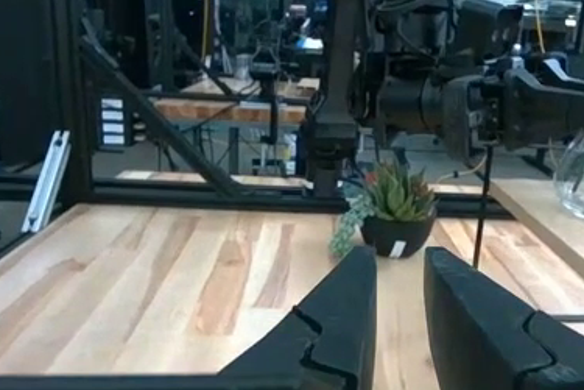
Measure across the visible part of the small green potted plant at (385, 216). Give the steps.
Physical size ≈ 10.3 cm
Opposite edges: (350, 203), (429, 233)
Size in pixels = √((429 − 350)² + (233 − 203)²) = 85 px
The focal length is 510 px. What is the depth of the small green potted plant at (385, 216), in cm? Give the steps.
Distance from the camera = focal length × physical size / size in pixels = 510 × 10.3 / 85 = 61.8 cm
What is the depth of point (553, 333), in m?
0.069
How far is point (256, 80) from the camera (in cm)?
192.0
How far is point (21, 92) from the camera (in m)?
3.004
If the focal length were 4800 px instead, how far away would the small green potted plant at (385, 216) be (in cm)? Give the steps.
Distance from the camera = focal length × physical size / size in pixels = 4800 × 10.3 / 85 = 581.6 cm
